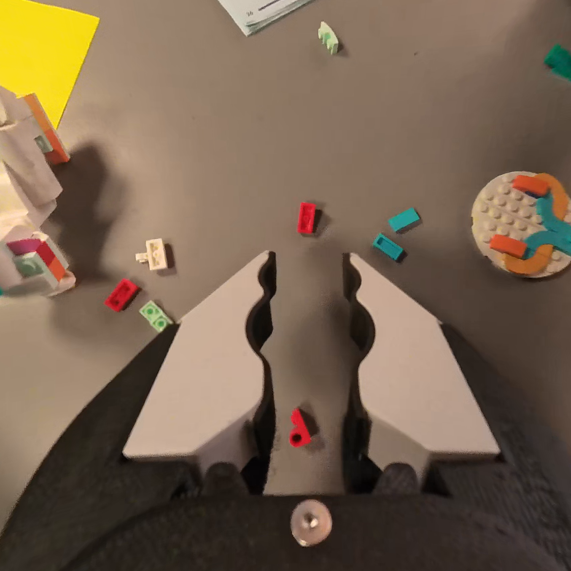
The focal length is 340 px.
Tell me how far into the scene the surface at (4, 350) sits, measured from the camera. -> 180 mm
Tell me how far into the scene the surface at (565, 60) sits, measured from the camera. -> 198 mm
Tell me how far into the scene the surface at (465, 120) sits, measured from the camera. -> 200 mm
Tell me how far into the scene the surface at (60, 455) sits, measured from the camera. -> 66 mm
Tell me how far into the scene the surface at (542, 130) sits, measured from the camera. -> 199 mm
